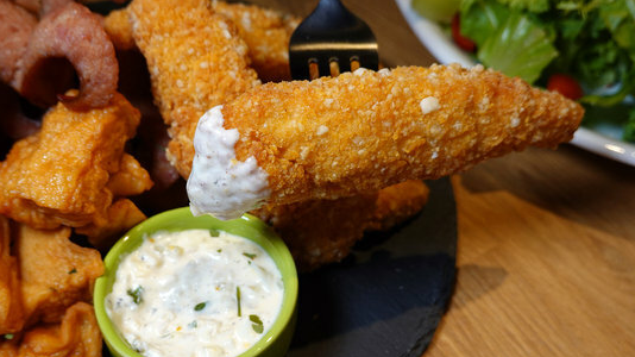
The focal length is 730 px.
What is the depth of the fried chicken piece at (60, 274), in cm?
28.6
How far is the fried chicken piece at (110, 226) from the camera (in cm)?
30.4
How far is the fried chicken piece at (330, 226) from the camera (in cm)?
31.6
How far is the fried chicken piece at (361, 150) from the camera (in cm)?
23.0
